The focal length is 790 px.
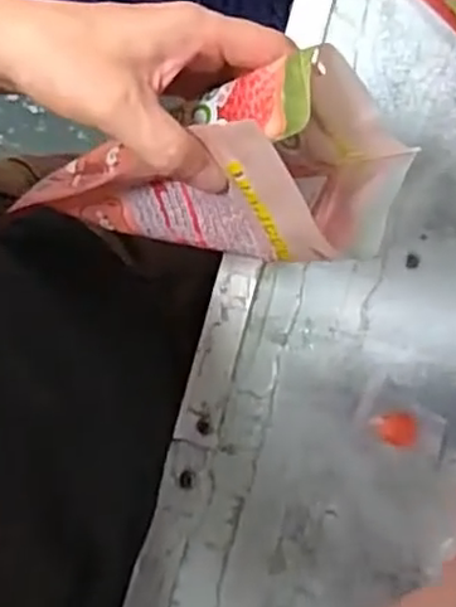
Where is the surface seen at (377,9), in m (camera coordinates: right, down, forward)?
(0.100, -0.197, 0.501)

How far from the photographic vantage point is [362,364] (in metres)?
0.479

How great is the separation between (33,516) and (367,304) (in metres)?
0.231

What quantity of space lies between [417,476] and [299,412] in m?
0.078

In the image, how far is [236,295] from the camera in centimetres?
48.9

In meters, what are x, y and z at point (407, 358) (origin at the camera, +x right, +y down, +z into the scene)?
(0.110, 0.032, 0.478)

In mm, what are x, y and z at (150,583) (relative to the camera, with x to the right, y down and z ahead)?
(-41, 156, 479)

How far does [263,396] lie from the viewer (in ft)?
1.581

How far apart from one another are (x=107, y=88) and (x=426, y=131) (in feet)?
0.794

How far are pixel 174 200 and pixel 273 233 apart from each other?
0.198 feet

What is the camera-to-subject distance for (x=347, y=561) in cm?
46.7

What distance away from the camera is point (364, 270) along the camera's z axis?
488 millimetres

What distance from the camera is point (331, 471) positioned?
1.547 feet

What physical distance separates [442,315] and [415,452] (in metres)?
0.083

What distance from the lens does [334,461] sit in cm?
47.1

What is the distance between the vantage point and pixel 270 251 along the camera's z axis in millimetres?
364

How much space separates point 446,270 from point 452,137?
86 mm

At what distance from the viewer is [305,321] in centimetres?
48.6
